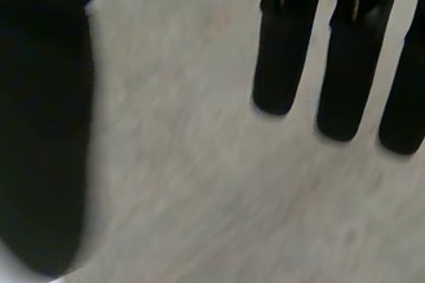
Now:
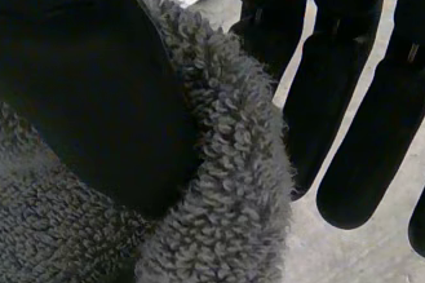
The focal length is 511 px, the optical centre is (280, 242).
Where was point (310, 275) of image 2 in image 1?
[205, 223]
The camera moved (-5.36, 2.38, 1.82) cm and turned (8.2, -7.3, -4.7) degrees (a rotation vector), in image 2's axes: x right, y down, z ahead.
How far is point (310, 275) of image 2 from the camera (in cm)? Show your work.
Same point in image 1: (205, 223)
Lens distortion: small
With the camera's turn undone = (205, 223) rotated by (-8.2, 7.3, 4.7) degrees = (269, 293)
Disparity in x = 269 - 310 = -41 px
Pixels from centre = 269 - 280 = -11 px
Depth = (focal length · move right - pixels from centre · move ahead) / disparity = (511 · (-5.36) - (-11) · 1.82) / (-41) = (-2738.96 - (-20.02)) / (-41) = -2718.94 / (-41) = 66.3 cm
